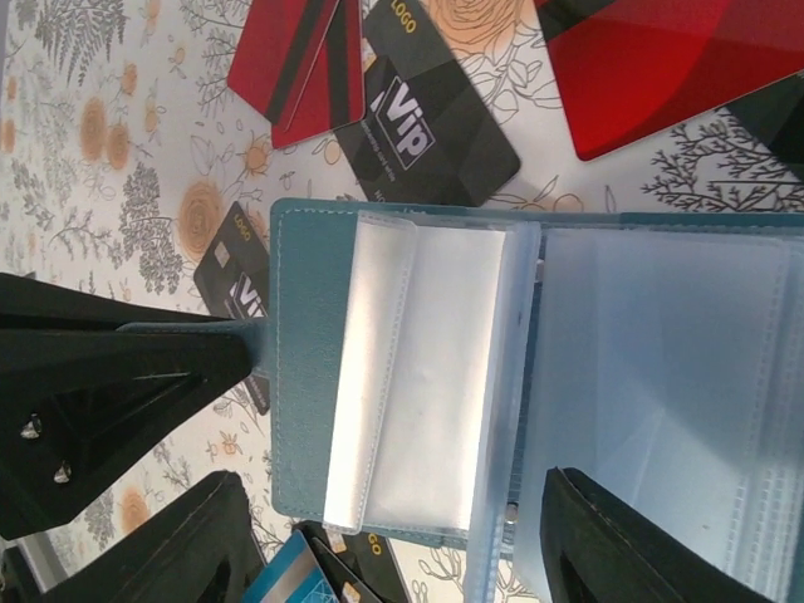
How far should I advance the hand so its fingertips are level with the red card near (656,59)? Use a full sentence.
The fingertips would draw even with the red card near (656,59) after a forward move of 3.0 inches.
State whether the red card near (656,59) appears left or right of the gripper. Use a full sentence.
The side of the gripper that the red card near (656,59) is on is the right.
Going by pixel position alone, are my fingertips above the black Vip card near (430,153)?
No.
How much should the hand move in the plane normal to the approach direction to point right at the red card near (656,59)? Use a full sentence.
To line the gripper up with the red card near (656,59) in its own frame, it should move 2.4 inches right and 2.8 inches up.
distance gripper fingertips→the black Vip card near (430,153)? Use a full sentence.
From the end effector fingertips to the black Vip card near (430,153) it is 4.6 inches.
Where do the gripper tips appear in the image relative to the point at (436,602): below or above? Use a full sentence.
The gripper tips appear above the point at (436,602) in the image.
